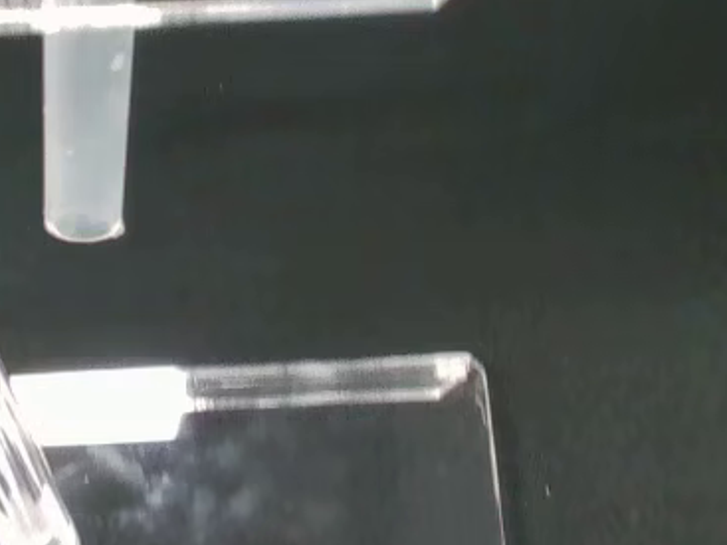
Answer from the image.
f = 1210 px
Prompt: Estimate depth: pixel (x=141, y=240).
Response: 337 millimetres

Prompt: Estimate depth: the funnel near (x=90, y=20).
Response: 115 millimetres

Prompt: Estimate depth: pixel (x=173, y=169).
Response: 356 millimetres

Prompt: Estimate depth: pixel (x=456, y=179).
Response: 345 millimetres

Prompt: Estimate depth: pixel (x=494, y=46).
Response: 386 millimetres

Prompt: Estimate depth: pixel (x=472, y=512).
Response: 271 millimetres

